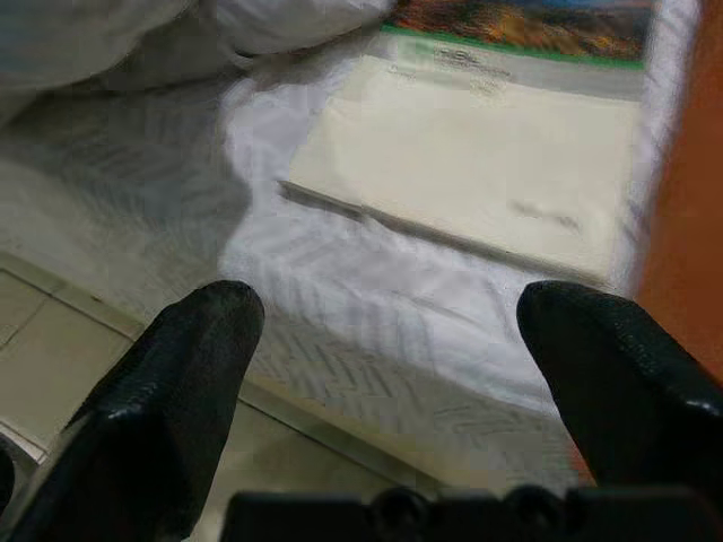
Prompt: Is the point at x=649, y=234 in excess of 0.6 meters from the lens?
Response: No.

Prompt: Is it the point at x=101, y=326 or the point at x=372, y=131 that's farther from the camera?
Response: The point at x=101, y=326.

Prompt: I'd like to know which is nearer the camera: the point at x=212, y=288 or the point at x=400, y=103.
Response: The point at x=212, y=288.

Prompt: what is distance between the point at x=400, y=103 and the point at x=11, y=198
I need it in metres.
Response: 0.345 meters.

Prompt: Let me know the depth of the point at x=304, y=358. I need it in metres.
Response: 0.356 meters.

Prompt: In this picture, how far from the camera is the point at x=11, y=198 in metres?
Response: 0.396 meters.

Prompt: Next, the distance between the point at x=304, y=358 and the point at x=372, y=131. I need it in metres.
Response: 0.180 meters.

